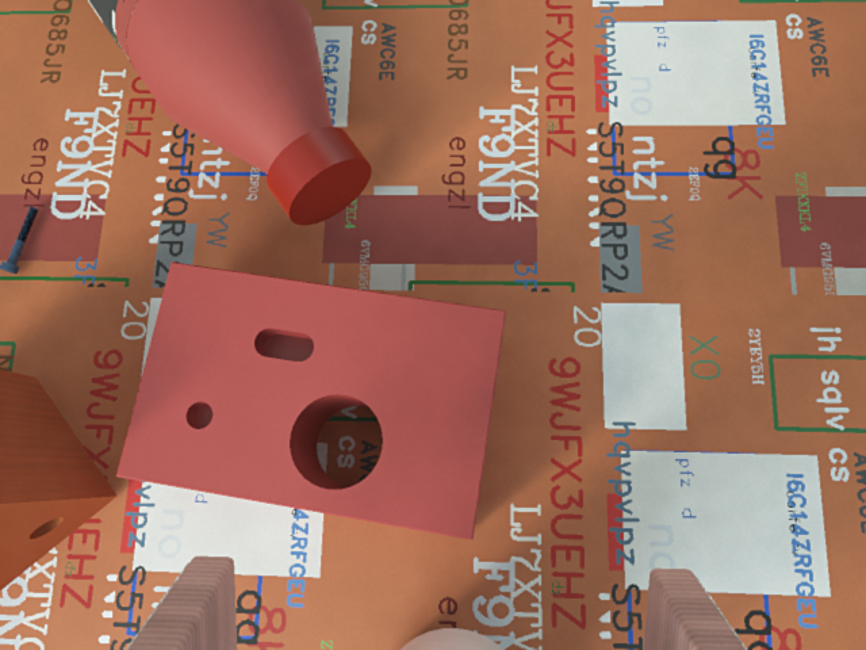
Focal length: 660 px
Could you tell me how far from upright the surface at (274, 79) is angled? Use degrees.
~63°

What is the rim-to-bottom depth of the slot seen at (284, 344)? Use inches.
~0.3 inches

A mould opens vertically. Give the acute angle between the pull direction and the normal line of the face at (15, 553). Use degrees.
~90°

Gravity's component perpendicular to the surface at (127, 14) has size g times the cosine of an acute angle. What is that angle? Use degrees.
~44°

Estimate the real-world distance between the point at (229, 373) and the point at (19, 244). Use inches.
~4.2 inches

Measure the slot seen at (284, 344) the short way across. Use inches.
~0.3 inches

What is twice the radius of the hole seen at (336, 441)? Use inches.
~1.0 inches

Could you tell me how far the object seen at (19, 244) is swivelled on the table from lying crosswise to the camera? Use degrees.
~75°

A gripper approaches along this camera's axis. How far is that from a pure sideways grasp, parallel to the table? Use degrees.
~77°

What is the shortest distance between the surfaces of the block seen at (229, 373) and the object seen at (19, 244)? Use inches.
~2.8 inches

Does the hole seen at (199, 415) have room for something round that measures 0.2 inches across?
yes

